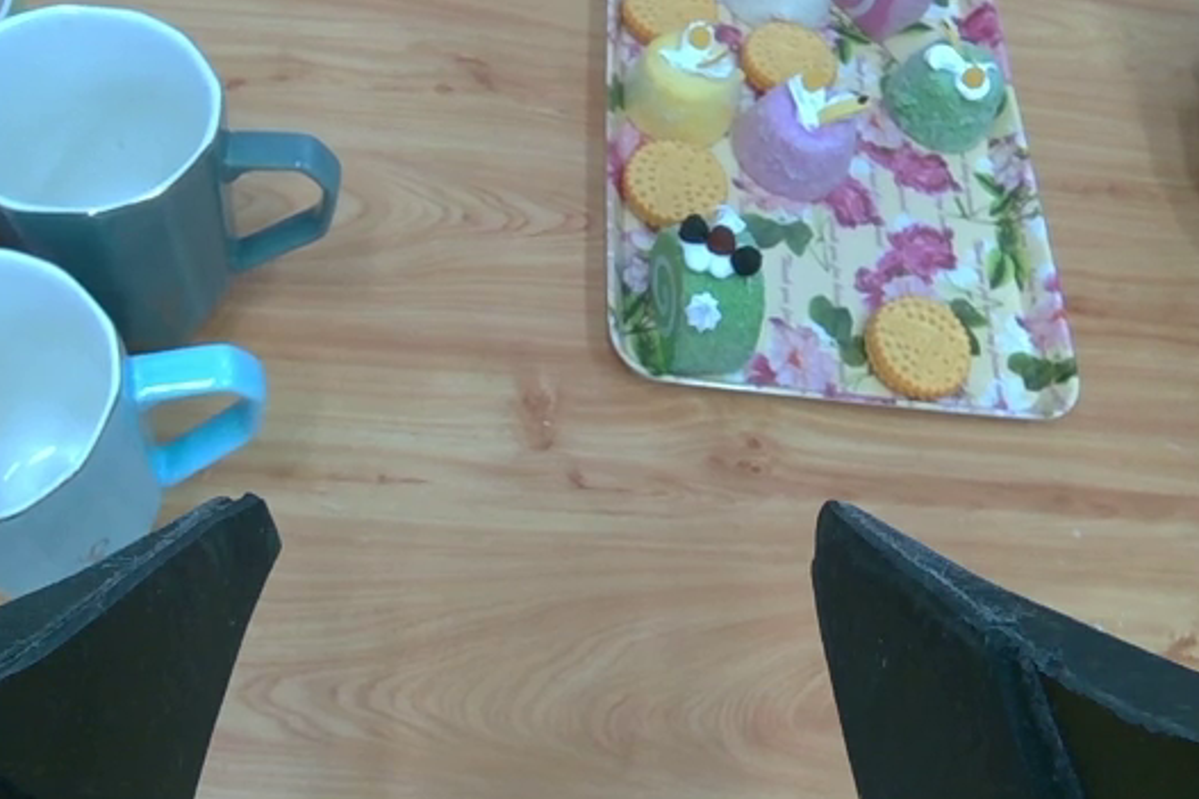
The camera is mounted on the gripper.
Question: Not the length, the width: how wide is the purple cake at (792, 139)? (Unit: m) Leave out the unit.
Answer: 0.055

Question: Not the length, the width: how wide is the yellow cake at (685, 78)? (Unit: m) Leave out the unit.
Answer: 0.050

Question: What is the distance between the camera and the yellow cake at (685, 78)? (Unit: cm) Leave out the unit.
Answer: 44.8

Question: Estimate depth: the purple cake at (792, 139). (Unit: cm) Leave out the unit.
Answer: 44.4

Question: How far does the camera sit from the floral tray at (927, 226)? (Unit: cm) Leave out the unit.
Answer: 47.1

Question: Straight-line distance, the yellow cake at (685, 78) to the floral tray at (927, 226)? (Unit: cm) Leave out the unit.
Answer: 13.7

